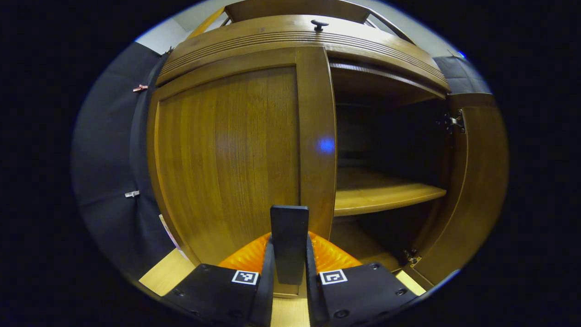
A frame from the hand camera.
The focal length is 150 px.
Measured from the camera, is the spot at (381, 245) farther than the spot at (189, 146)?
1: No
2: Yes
2
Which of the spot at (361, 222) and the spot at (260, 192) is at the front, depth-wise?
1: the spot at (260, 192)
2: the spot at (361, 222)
1
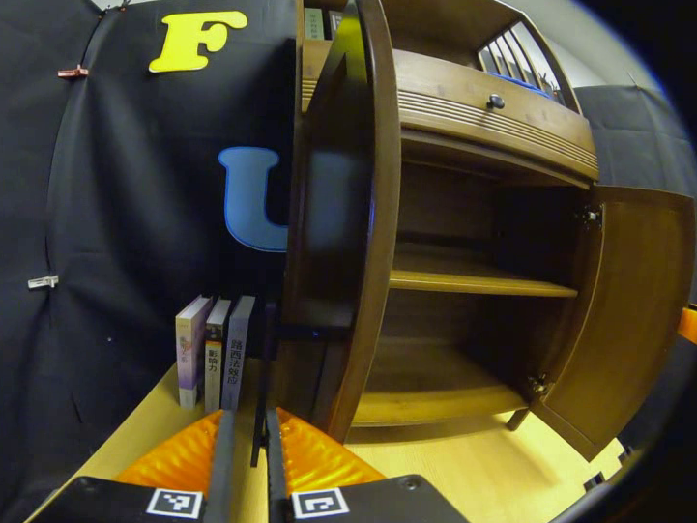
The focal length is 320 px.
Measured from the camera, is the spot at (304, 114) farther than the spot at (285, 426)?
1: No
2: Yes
2
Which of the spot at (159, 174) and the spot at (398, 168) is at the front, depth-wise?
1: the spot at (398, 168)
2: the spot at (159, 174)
1
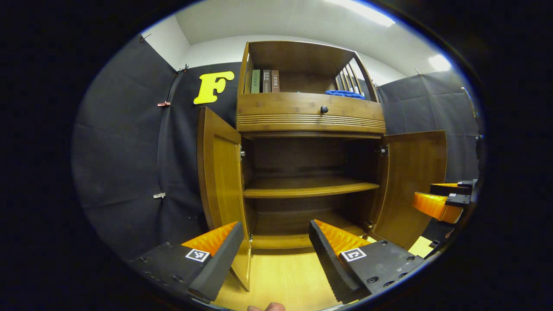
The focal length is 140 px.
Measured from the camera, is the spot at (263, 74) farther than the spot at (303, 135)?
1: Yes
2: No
1
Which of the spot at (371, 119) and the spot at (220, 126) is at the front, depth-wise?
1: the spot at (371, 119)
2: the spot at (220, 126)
2
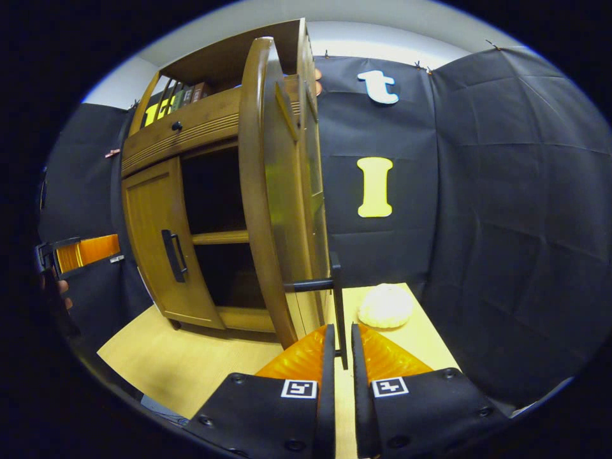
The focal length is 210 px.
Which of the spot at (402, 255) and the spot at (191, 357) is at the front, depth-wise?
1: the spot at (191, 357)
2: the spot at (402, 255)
1
